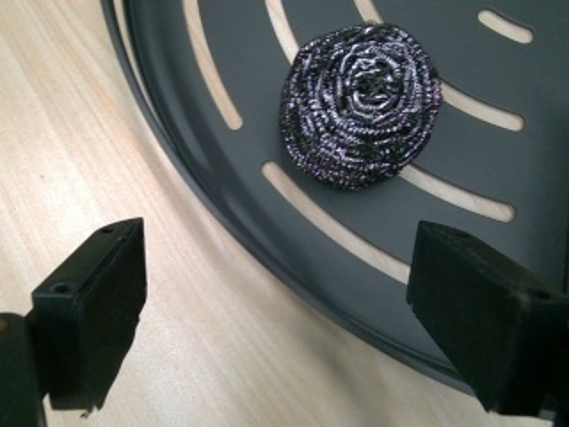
What is the depth value of the tray? In mm, please. Just the number.
167

Along the viewing direction, how far away is the scourer? In mm, please. Just the number.
137

Can I get the width of the scourer? In mm, please. Just the number.
60

